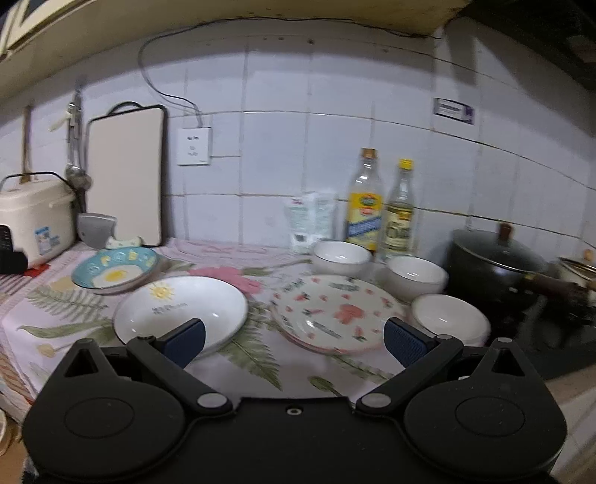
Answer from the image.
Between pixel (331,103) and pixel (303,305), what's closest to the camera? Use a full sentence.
Between pixel (331,103) and pixel (303,305), the one that comes first in depth is pixel (303,305).

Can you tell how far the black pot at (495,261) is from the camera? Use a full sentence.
In camera coordinates, the black pot at (495,261) has a depth of 41.8 cm.

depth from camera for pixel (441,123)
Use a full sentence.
From where the picture was taken, pixel (441,123) is about 55.9 cm away.

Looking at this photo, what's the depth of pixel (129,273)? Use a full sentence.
The camera is separated from pixel (129,273) by 51.5 cm.

